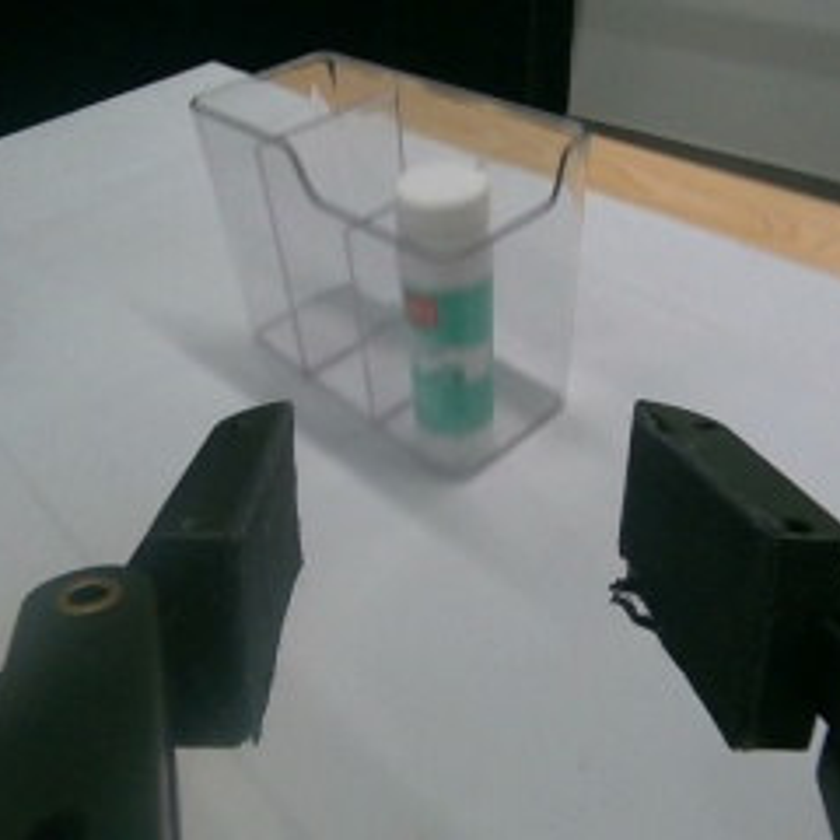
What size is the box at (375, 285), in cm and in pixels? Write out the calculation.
True span ≈ 12.4 cm
Edge pixels: (364, 421), (394, 72)
Span in the image = √((394 - 364)² + (421 - 72)²) = 350 px
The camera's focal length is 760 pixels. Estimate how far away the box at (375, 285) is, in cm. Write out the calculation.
Distance from the camera = focal length × true span / span in the image = 760 × 12.4 / 350 = 26.9 cm
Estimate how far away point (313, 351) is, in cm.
28.9
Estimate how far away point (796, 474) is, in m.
0.246
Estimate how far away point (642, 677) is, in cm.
19.9
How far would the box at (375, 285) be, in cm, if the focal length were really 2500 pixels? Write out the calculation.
Distance from the camera = focal length × true span / span in the image = 2500 × 12.4 / 350 = 88.6 cm
